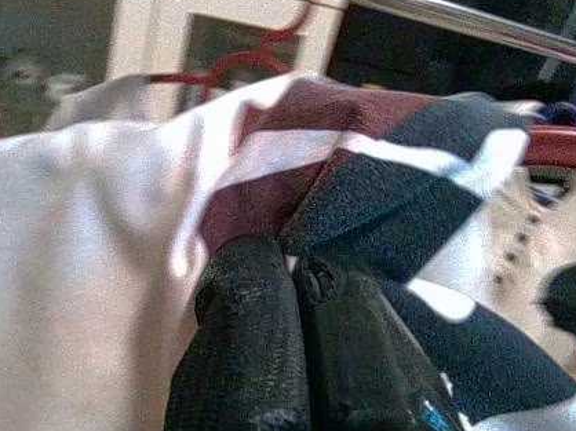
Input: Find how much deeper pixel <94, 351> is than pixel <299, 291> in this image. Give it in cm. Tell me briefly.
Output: Depth-wise, pixel <94, 351> exceeds pixel <299, 291> by 2.9 cm.
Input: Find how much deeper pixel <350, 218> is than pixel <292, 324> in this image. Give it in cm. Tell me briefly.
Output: Depth-wise, pixel <350, 218> exceeds pixel <292, 324> by 2.7 cm.
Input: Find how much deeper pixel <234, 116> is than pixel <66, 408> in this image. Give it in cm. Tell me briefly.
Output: Depth-wise, pixel <234, 116> exceeds pixel <66, 408> by 2.4 cm.
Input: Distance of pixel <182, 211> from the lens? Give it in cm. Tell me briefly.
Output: The distance from the camera to pixel <182, 211> is 11.5 cm.
